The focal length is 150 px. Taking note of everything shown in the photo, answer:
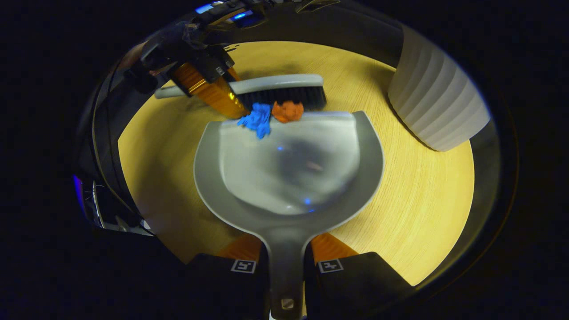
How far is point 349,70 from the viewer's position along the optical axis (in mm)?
220

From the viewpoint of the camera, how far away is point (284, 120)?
0.168 metres

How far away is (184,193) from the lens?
16.9 centimetres

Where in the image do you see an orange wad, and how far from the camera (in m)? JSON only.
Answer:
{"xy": [287, 110], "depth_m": 0.155}

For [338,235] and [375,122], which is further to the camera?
[375,122]

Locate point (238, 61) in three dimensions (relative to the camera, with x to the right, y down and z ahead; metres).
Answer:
(-0.129, -0.319, 0.277)

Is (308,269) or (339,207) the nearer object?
(308,269)

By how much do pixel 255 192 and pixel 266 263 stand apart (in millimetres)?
95

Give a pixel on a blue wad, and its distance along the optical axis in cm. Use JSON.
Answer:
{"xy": [257, 120], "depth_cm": 16.8}

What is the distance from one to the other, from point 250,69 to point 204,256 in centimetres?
36.5

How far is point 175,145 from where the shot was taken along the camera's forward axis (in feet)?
0.655

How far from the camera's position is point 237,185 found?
6.27 inches

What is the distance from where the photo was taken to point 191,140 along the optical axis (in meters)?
0.197

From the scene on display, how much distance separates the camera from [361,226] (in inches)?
5.03

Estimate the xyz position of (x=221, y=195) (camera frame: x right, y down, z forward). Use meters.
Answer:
(-0.070, 0.039, 0.141)

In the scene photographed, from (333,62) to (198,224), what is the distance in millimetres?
435

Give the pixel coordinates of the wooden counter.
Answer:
(422, 200)

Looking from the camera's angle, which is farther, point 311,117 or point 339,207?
point 311,117

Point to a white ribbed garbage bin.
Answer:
(437, 106)

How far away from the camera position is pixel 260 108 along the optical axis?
16.0cm

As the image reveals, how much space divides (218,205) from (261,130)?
110 millimetres
